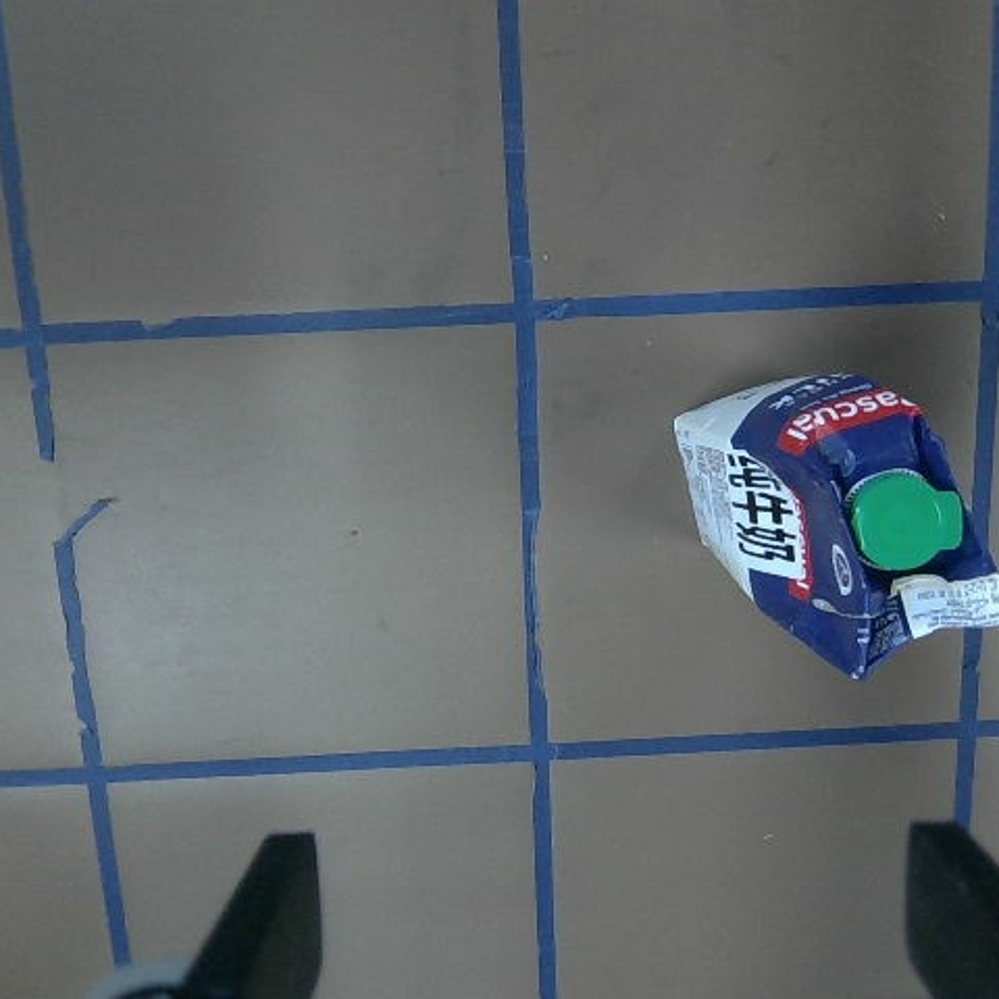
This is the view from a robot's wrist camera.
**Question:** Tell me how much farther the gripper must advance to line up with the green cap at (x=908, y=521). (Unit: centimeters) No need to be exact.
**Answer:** 16

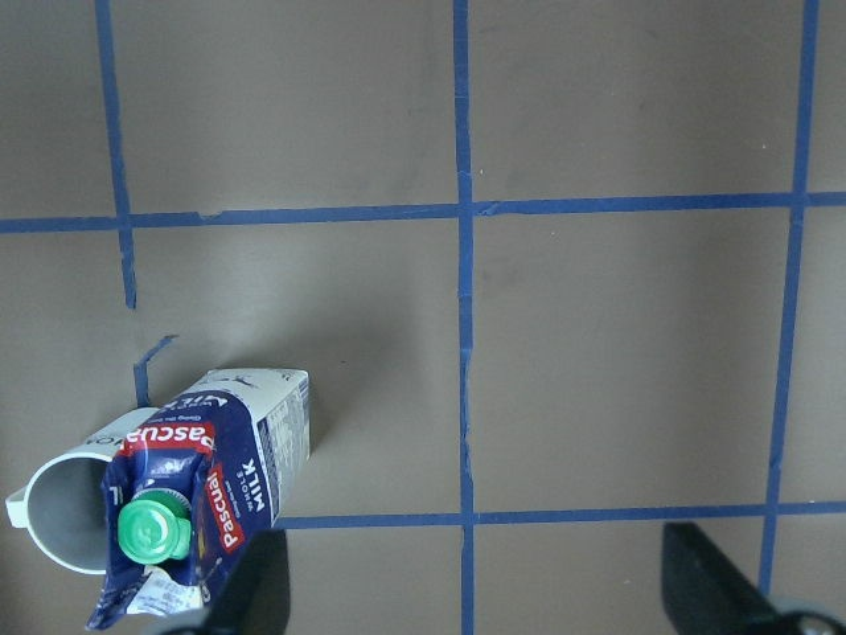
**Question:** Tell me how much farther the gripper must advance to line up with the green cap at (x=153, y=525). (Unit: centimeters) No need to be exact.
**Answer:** 11

